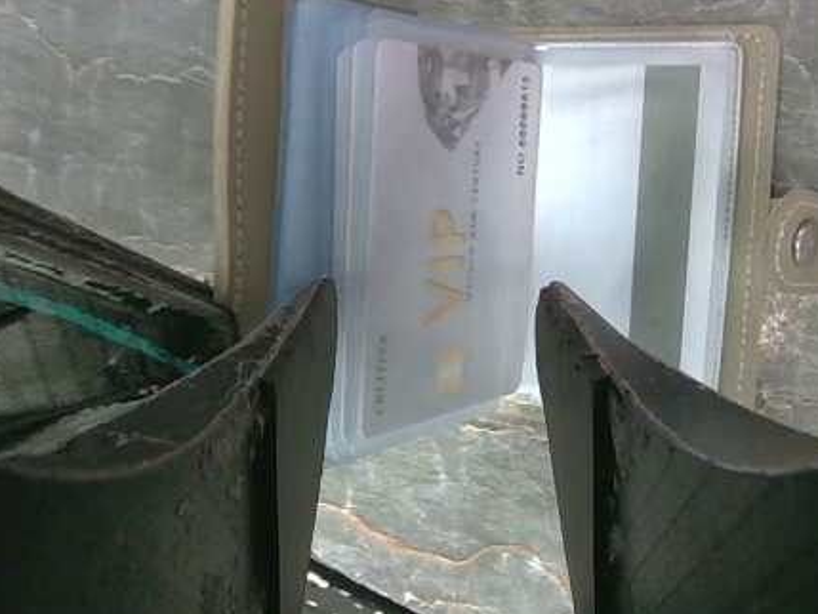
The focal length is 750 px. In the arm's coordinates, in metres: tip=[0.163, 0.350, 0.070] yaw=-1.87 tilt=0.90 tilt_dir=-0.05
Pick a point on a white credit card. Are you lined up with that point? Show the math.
White credit card: at (441, 210)
Spot straight below the gripper: (474, 281)
Gap right in the image ≈ -0.005 m
Gap up in the image ≈ 0.017 m
Image right, in the arm's axes = (cos(yaw), sin(yaw)) = (cos(-1.87), sin(-1.87)) = (-0.295, -0.956)
Image up, in the arm's axes = (-sin(yaw), cos(yaw)) = (0.956, -0.295)
Move = gap right · image right + gap up · image up = -0.005 · (-0.295, -0.956) + 0.017 · (0.956, -0.295) = (0.018, 0.000) m
New position = tip + move = (0.163, 0.350) + (0.018, 0.000) = (0.181, 0.350) m
Length of the move = √(0.018² + 0.000²) = 0.018 m
Lined up (within 0.02 m)? 0.018 < 0.02, so yes
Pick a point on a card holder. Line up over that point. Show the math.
Card holder: at (641, 210)
Spot straight below the gripper: (474, 281)
Gap right in the image ≈ 0.038 m
Gap up in the image ≈ 0.016 m
Image right, in the arm's axes = (cos(yaw), sin(yaw)) = (cos(-1.87), sin(-1.87)) = (-0.295, -0.956)
Image up, in the arm's axes = (-sin(yaw), cos(yaw)) = (0.956, -0.295)
Move = gap right · image right + gap up · image up = 0.038 · (-0.295, -0.956) + 0.016 · (0.956, -0.295) = (0.004, -0.041) m
New position = tip + move = (0.163, 0.350) + (0.004, -0.041) = (0.167, 0.309) m
Length of the move = √(0.004² + (-0.041)²) = 0.041 m
Lined up to begin with (within 0.02 m)? 0.041 ≥ 0.02, so no
